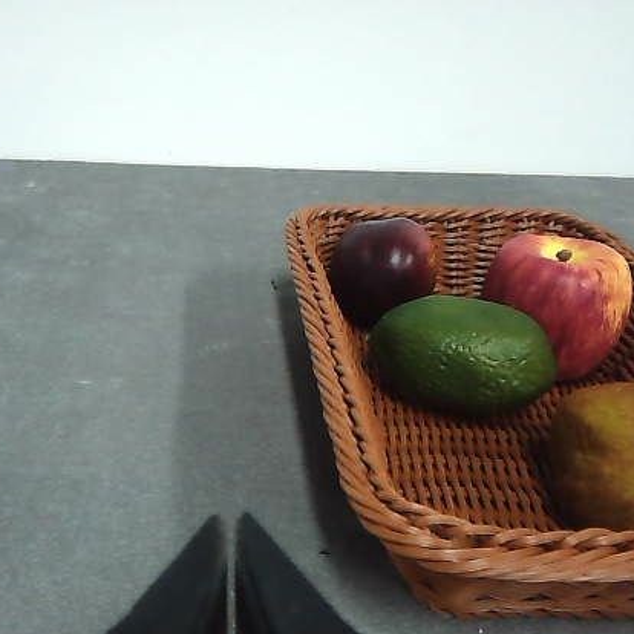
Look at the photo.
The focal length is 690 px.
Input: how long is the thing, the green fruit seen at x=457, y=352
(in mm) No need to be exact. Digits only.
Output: 85
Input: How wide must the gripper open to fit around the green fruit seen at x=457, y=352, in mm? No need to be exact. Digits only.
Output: 55
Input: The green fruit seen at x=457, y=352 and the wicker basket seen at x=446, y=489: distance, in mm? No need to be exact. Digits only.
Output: 61
